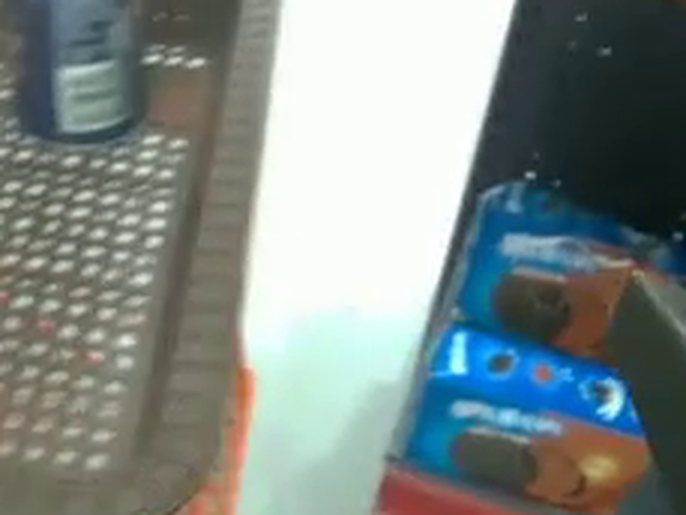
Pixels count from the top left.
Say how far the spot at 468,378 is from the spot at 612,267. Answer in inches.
5.5 inches
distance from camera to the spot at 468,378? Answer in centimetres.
59.3 centimetres
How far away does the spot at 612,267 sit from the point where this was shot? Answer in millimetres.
670 millimetres
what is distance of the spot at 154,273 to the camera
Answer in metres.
0.382 metres
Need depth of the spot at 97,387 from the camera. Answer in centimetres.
34.1 centimetres
